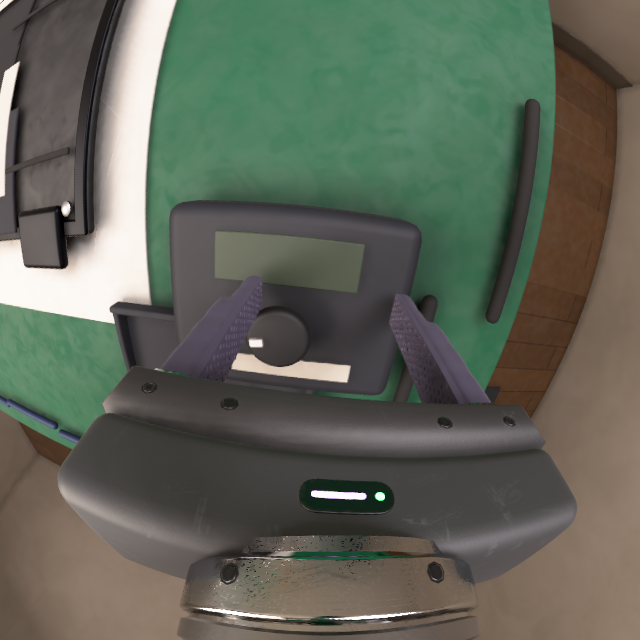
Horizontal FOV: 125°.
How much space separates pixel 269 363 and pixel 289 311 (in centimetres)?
4.4

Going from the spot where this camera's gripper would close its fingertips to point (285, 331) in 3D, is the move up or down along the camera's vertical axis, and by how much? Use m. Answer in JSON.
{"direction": "down", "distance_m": 0.022}

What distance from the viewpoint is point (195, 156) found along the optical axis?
8.58 inches

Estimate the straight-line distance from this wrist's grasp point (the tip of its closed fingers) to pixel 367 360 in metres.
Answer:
0.069

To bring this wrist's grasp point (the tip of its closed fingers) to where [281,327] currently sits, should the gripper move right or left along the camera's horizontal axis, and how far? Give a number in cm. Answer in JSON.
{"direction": "left", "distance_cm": 3.2}

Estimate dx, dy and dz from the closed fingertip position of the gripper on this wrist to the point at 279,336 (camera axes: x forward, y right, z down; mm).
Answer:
(-2, -34, 26)

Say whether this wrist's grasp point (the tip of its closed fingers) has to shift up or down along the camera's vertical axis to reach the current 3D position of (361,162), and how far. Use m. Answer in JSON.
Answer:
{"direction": "up", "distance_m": 0.119}

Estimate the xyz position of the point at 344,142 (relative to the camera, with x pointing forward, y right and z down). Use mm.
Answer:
(214, 21, -149)

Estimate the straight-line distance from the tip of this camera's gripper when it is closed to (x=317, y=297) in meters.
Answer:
0.015

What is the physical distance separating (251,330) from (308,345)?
0.042 metres

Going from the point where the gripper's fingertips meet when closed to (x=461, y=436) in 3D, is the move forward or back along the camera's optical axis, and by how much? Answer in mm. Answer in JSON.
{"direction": "back", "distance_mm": 140}

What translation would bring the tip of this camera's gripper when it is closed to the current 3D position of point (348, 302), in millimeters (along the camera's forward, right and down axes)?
(14, 16, 1)

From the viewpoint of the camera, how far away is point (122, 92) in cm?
17.9

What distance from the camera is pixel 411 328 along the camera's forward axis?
163mm

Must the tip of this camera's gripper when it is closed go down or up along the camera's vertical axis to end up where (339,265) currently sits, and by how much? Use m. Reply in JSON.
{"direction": "up", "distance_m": 0.025}

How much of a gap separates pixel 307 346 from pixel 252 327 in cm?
4.2

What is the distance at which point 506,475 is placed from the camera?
0.178 feet

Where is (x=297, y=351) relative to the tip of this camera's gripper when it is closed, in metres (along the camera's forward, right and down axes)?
(0.003, -0.022, 0.037)

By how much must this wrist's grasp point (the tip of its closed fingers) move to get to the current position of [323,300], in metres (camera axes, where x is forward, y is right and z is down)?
(0.014, -0.003, -0.001)

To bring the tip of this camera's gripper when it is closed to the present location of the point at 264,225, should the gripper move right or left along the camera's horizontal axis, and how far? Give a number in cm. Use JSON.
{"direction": "left", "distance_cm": 4.5}
